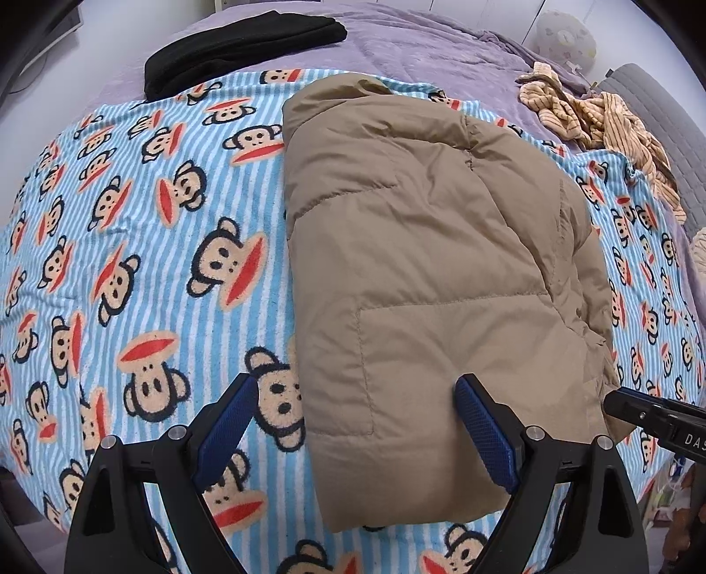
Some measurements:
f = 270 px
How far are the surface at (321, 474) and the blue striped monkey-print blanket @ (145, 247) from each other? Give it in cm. Approximately 26.0 cm.
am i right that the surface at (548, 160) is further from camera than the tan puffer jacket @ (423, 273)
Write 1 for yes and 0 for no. 1
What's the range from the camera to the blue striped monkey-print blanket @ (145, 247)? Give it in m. Its depth is about 0.212 m.
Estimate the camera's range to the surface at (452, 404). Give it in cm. It's roughly 10.9 cm from the lens.
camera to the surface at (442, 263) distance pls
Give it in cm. That's 13.1 cm.
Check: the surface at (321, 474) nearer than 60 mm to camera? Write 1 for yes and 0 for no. 0
